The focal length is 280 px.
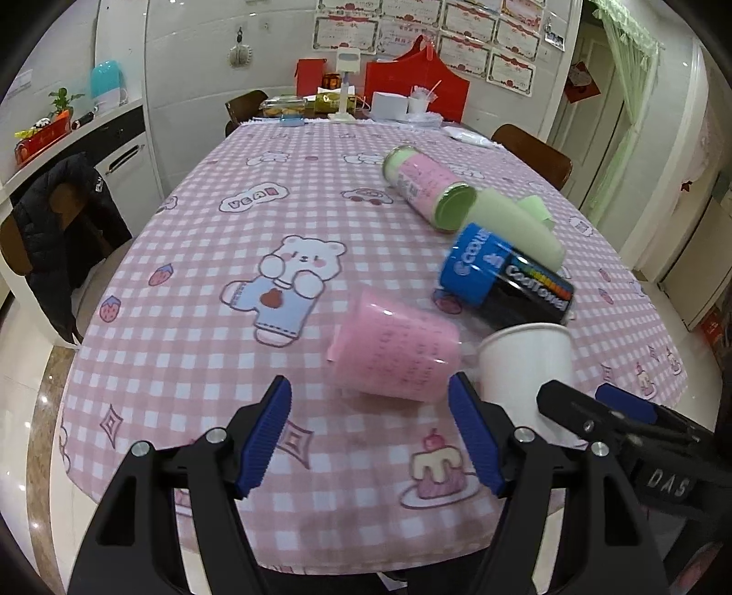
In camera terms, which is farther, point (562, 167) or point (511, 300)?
point (562, 167)

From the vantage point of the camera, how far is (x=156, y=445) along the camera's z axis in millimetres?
129

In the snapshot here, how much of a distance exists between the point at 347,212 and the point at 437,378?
9.56 inches

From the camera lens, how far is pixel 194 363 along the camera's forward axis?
0.574ft

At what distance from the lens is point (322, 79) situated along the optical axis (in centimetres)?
82.6

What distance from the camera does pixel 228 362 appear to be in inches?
7.11

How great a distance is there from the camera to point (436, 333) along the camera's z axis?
15.1 centimetres

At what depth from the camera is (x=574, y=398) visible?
10.0cm

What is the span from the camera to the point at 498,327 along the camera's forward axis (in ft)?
0.738

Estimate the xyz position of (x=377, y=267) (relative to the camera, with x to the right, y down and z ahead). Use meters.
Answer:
(0.009, -0.037, 0.266)

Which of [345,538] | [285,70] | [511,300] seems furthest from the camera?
[285,70]

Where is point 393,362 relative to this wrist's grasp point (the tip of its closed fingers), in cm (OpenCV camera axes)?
(1.3, -0.5, 1.4)

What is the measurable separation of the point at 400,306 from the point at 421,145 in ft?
1.905

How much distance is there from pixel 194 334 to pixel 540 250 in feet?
1.017

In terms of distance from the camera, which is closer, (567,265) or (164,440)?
(164,440)

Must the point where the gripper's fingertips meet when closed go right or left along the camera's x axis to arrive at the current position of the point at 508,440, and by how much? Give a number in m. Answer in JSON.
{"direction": "right", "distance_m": 0.043}

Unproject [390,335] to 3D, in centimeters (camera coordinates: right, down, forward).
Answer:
(1.1, 1.5, 14.5)

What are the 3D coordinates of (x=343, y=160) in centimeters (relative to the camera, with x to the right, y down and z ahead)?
(-4.3, -25.5, 44.7)

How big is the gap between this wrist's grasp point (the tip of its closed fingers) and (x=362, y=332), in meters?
0.025

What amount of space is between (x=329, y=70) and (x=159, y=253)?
1.140m

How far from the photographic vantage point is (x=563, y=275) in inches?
12.19

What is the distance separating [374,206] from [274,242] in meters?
0.142

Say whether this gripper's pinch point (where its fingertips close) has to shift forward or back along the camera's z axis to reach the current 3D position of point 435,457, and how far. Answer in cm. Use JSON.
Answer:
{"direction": "forward", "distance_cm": 2.5}

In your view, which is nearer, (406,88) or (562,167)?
(562,167)

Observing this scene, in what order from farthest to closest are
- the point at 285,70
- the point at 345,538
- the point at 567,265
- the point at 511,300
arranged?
the point at 285,70 → the point at 567,265 → the point at 511,300 → the point at 345,538

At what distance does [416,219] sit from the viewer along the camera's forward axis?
336mm

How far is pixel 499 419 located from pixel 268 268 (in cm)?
22.5
